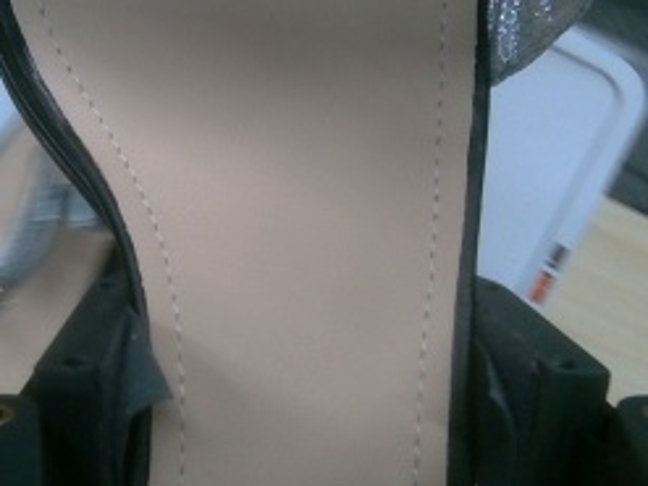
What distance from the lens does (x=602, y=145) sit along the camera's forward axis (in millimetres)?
232

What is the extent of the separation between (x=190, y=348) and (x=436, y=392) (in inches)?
1.54

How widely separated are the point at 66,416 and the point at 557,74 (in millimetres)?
230

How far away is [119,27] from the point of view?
0.299ft

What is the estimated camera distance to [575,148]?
0.757 ft

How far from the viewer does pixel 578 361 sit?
0.08 meters

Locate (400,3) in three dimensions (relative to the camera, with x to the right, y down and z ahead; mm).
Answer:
(12, -39, 99)

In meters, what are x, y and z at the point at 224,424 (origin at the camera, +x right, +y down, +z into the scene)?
(-0.016, 0.028, 0.087)

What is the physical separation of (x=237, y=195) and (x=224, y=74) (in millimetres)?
20

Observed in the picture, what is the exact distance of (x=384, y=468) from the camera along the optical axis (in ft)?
0.28

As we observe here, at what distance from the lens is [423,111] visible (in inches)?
3.96

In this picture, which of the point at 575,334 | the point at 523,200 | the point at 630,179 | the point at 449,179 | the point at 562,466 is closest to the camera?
the point at 562,466

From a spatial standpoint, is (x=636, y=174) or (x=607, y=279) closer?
(x=607, y=279)

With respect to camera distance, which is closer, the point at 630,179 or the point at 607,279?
the point at 607,279

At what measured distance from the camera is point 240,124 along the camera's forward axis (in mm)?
97

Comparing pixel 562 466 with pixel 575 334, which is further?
pixel 575 334

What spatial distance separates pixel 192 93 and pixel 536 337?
0.07m

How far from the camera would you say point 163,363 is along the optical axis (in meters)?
0.09

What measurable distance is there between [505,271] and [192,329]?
0.14 metres

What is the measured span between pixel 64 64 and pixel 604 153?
0.663ft

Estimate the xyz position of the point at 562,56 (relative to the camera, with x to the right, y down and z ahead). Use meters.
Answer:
(0.092, -0.073, 0.244)

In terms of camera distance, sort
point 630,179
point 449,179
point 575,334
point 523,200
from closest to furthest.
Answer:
point 449,179 → point 523,200 → point 575,334 → point 630,179

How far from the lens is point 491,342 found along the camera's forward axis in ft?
0.29
